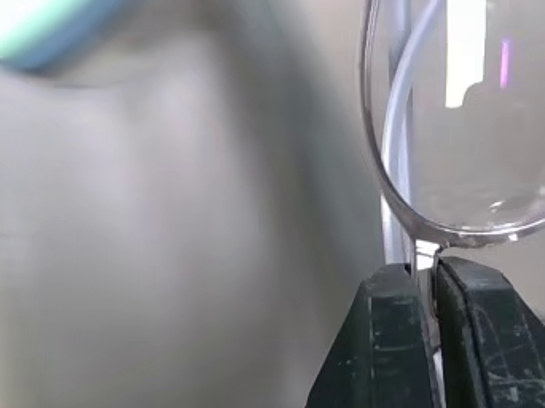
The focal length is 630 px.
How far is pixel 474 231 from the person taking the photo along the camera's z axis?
11.0 cm

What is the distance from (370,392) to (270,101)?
0.467 feet

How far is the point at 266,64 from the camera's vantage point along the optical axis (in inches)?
7.91

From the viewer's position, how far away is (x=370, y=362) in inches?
2.77

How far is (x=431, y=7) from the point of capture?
123 millimetres

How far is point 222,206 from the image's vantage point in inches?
7.68

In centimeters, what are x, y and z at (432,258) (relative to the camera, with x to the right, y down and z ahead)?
(2.5, 0.9, 9.7)

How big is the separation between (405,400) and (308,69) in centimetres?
14.6

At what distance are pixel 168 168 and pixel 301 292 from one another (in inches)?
2.34

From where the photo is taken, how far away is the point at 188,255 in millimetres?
194

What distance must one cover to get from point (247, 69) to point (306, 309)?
3.09 inches

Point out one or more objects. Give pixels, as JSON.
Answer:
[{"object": "glasses", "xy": [504, 83]}]

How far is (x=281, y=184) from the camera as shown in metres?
0.191

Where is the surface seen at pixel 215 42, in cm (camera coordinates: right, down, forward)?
(-1.8, -5.2, 20.9)

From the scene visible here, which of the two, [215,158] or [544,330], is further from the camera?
[215,158]

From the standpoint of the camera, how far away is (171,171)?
0.203 meters
